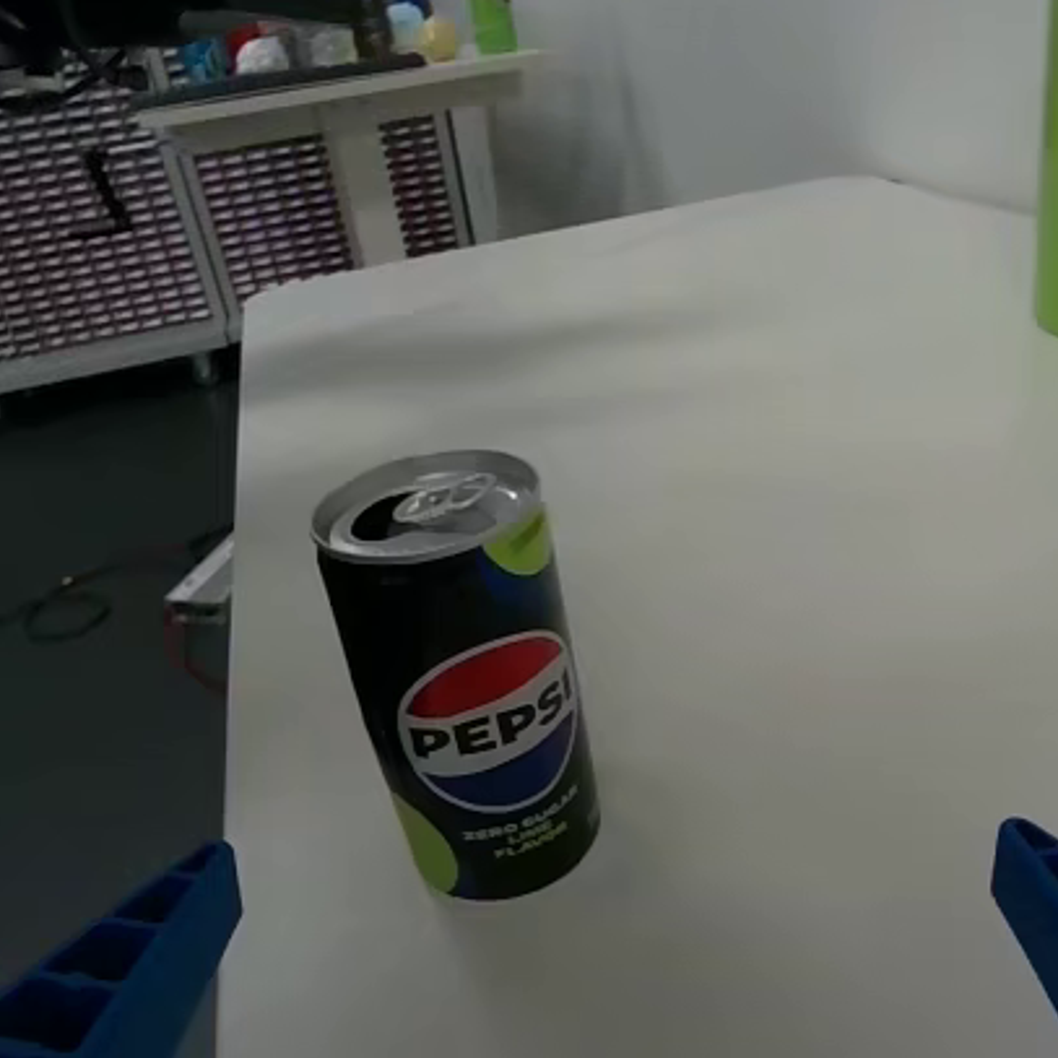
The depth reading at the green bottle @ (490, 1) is 1.568 metres.
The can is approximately 0.049 metres in width.
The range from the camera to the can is 0.214 metres.
